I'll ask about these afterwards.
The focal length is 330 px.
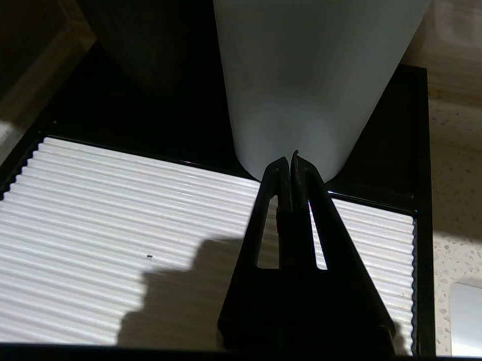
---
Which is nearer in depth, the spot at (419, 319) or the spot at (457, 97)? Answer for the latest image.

the spot at (419, 319)

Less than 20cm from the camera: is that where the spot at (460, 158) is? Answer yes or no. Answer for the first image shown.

no

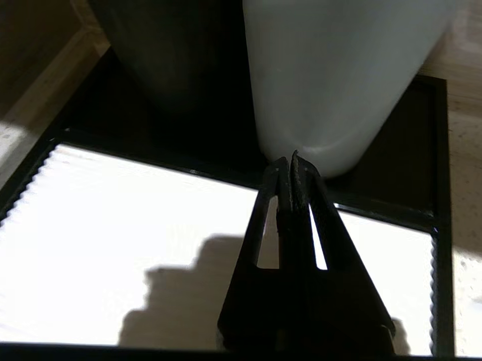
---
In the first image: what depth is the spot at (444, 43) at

22.9cm

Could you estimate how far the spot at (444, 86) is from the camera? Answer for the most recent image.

24.7cm

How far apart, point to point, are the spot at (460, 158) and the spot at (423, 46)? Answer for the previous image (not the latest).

9.1cm

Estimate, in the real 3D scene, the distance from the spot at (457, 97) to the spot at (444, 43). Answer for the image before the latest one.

4.9cm

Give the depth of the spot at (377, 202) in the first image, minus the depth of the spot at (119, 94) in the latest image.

-4.5cm

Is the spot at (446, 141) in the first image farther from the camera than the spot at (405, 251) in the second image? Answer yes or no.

yes

